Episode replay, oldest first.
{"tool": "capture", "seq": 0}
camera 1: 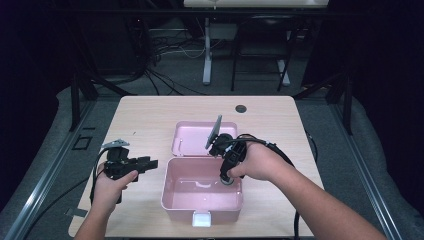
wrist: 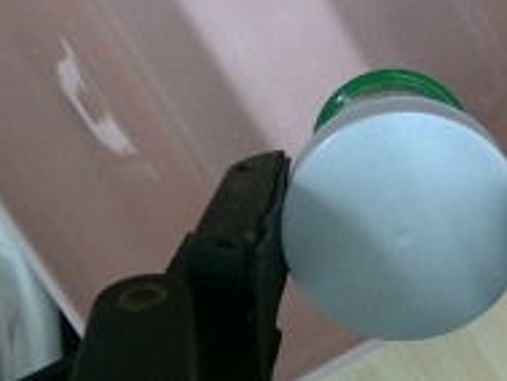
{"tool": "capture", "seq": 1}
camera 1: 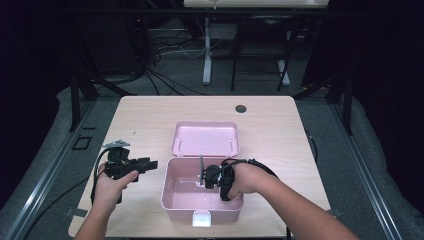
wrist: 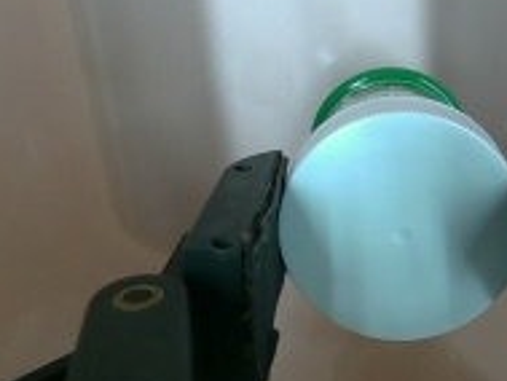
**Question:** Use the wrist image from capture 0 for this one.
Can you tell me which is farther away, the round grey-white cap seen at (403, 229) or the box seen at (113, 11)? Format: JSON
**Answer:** {"value": "box"}

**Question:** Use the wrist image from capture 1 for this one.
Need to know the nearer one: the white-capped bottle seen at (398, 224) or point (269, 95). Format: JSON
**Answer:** {"value": "white-capped bottle seen at (398, 224)"}

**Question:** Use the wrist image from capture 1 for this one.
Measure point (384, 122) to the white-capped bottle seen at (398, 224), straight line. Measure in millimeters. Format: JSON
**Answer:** {"value_mm": 15}

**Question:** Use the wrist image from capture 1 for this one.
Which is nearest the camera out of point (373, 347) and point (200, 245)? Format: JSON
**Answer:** {"value": "point (200, 245)"}

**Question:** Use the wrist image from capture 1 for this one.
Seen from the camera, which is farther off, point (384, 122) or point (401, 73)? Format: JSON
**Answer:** {"value": "point (401, 73)"}

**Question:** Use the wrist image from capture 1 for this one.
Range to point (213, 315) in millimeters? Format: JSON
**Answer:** {"value_mm": 75}

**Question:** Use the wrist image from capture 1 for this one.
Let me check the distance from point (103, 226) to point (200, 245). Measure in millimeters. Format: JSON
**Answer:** {"value_mm": 108}

